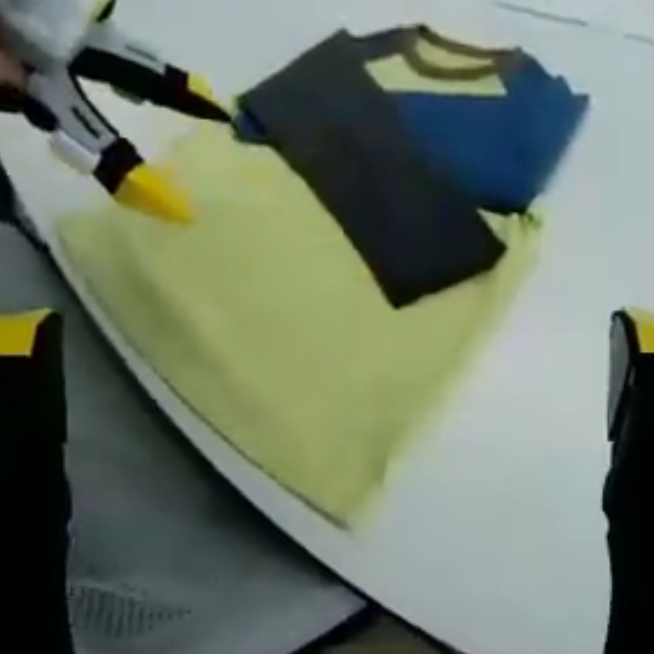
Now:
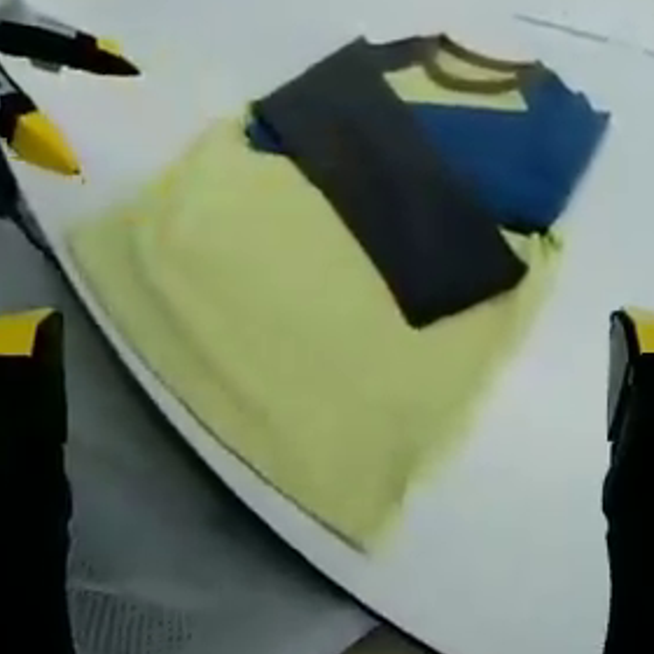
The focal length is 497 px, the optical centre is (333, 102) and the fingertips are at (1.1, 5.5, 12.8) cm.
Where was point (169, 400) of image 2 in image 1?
[162, 390]
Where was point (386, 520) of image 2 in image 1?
[368, 496]
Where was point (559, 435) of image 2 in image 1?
[541, 406]
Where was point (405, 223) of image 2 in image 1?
[385, 206]
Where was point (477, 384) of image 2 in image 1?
[458, 361]
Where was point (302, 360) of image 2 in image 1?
[288, 344]
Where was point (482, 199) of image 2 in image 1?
[461, 182]
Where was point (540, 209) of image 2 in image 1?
[519, 190]
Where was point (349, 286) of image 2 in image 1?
[332, 270]
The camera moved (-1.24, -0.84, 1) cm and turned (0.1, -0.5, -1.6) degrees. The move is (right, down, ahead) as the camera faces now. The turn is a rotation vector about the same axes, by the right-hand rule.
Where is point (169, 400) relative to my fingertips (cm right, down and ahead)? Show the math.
Match in image 1: (162, 390)
Lens distortion: too large to triangulate
Depth ≈ 27.5 cm
Right of the camera ≈ -11.0 cm
Down from the camera ≈ 19.9 cm
Offset = (right, down, depth) - fingertips = (-11.0, 19.9, 27.5) - (1.1, 5.5, 12.8) = (-12.1, 14.4, 14.7) cm
Between the fingers? no
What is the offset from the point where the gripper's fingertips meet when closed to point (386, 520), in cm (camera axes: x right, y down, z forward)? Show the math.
Match in image 1: (368, 496)
Lens distortion: too large to triangulate
Depth ≈ 19.3 cm
Right of the camera ≈ 2.8 cm
Down from the camera ≈ 22.2 cm
Offset = (right, down, depth) - fingertips = (2.8, 22.2, 19.3) - (1.1, 5.5, 12.8) = (1.7, 16.7, 6.5) cm
Between the fingers? no
